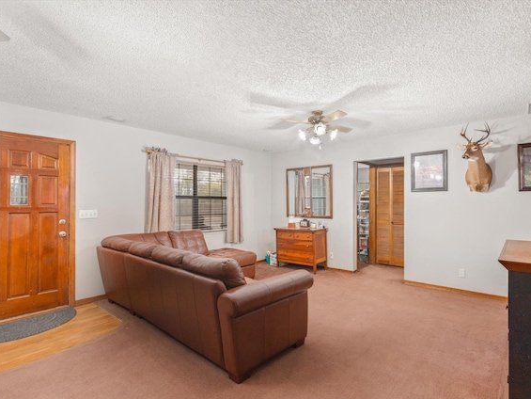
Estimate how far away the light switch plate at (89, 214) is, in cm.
377.0
